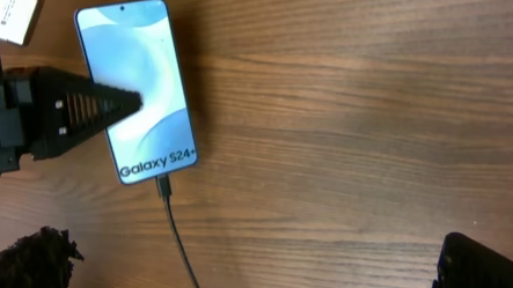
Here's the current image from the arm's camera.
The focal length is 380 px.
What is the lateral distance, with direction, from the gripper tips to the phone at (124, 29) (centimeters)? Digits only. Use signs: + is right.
-11.3

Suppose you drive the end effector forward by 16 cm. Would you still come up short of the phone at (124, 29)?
yep

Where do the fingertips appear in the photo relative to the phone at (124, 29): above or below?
below

